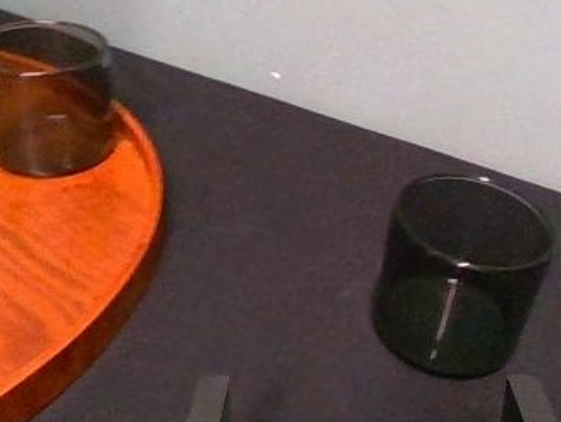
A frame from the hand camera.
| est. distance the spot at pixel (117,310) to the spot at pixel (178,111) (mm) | 199 |
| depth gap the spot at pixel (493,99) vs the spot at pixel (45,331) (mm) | 131 |
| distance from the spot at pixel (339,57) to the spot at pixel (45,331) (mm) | 260 |
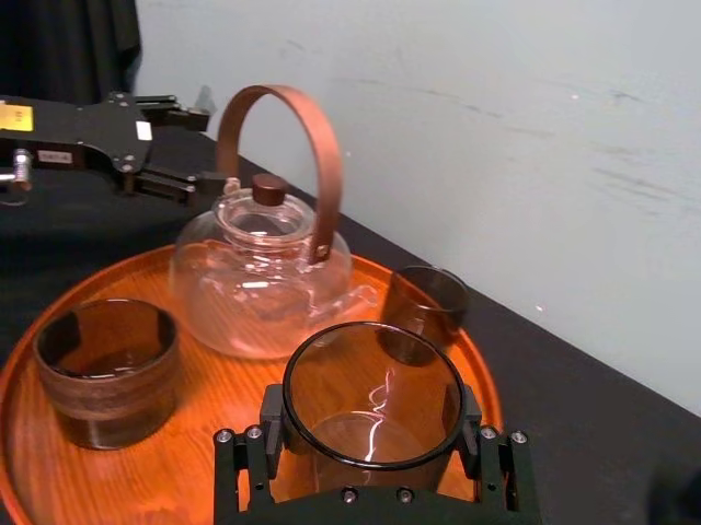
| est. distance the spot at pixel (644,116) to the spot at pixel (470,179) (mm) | 165 |
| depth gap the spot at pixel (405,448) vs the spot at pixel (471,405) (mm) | 26 |
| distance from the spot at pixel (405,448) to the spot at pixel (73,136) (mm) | 295 |
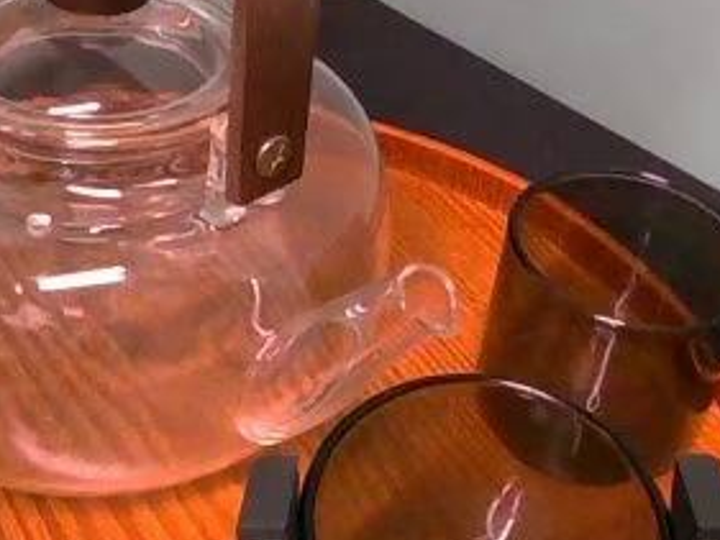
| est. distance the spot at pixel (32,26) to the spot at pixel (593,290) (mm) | 168 |
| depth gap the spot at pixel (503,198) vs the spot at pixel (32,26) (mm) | 128 |
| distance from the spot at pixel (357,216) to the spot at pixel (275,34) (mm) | 68 |
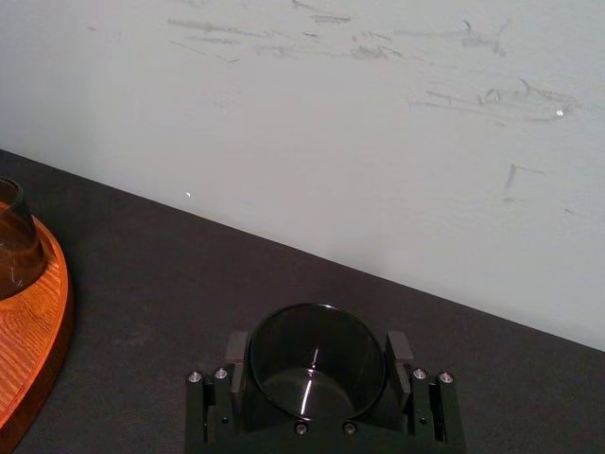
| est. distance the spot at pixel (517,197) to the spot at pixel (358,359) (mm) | 170 |
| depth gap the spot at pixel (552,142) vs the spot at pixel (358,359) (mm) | 49 |
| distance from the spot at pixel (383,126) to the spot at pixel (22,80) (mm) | 356 |
